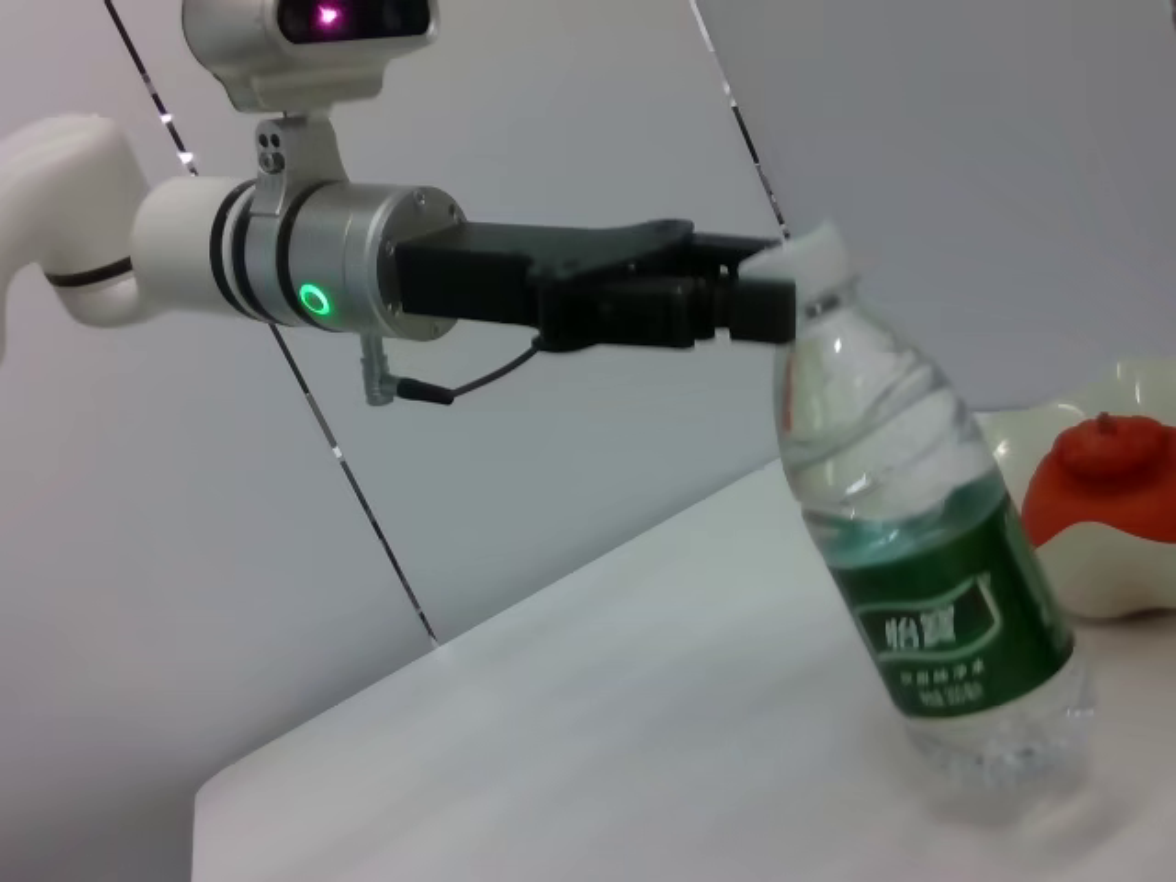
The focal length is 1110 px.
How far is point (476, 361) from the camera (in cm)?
85.4
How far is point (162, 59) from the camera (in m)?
0.776
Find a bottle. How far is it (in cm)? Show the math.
Position in the image: (895, 482)
Endpoints: (821, 554), (998, 471)
Size in pixels = √((998 − 821)² + (554 − 471)²) = 195 px
Actual size ≈ 5.8 cm
Distance from the camera = focal length × actual size / size in pixels = 1110 × 5.8 / 195 = 33.0 cm
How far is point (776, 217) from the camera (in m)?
0.912
